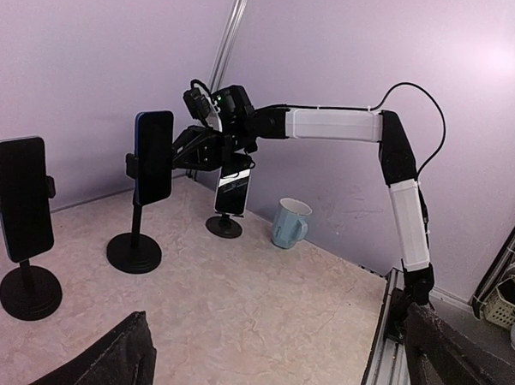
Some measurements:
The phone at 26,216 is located 344 mm from the end effector's fingertips.
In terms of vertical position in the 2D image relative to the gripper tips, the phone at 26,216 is further up.
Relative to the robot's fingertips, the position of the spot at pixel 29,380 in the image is lower.
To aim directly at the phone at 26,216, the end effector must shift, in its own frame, down.
